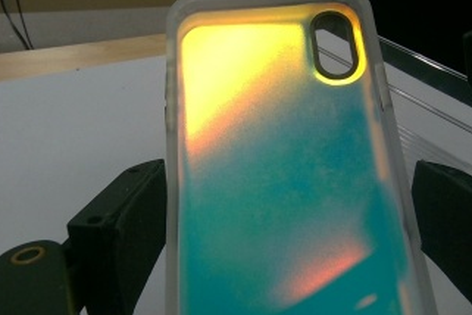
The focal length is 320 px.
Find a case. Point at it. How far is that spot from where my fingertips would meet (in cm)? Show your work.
Where the fingertips would meet: at (284, 193), depth ≈ 11.2 cm
Case: at (283, 205), depth ≈ 8.3 cm
Ahead = object depth − fingertip depth = 8.3 − 11.2 = -2.9 cm
Right of the fingertips ≈ -0.3 cm
Down from the fingertips ≈ 0.1 cm
Total distance = √(ahead² + right² + down²) = √((-2.9)² + (-0.3)² + 0.1²) = 2.9 cm
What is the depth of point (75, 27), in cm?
127.7
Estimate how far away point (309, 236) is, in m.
0.080
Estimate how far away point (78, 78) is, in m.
0.307
